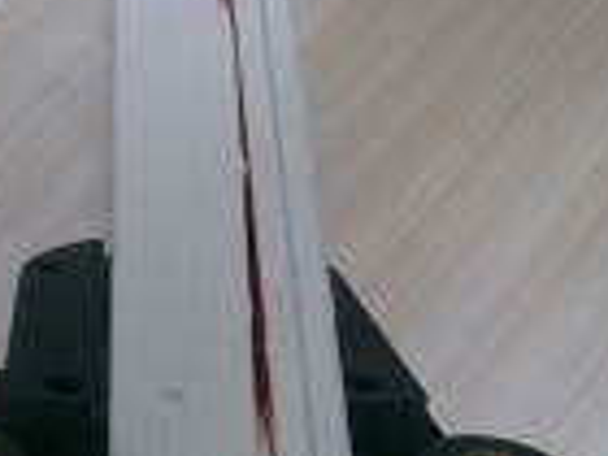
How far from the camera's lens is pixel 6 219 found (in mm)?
230

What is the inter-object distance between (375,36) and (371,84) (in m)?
0.016

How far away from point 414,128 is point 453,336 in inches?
2.31

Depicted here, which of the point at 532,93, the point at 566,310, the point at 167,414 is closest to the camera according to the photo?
the point at 167,414

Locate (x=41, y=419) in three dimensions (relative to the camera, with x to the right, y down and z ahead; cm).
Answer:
(-2.2, 1.6, 7.8)

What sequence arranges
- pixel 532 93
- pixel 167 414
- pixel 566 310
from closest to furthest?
1. pixel 167 414
2. pixel 566 310
3. pixel 532 93

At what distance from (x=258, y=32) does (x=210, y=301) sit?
3.2cm

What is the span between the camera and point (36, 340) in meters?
0.087

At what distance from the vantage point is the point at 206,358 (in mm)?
77

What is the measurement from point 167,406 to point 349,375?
0.020 metres

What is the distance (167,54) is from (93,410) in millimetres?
38

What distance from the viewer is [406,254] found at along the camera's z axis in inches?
9.74

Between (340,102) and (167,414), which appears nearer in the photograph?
(167,414)

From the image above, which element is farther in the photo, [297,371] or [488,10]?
[488,10]

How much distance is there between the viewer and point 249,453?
2.88 inches

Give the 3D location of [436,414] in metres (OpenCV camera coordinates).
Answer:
(0.030, 0.044, 0.230)

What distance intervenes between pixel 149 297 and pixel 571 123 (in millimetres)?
214

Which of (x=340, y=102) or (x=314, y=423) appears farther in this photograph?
(x=340, y=102)

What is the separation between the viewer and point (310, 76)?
0.873 ft

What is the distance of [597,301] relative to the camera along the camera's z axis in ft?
0.825

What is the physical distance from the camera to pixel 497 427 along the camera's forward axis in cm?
23.2

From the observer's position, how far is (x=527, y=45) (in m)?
0.284

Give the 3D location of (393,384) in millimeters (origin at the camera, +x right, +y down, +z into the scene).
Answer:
(8, 14, 88)
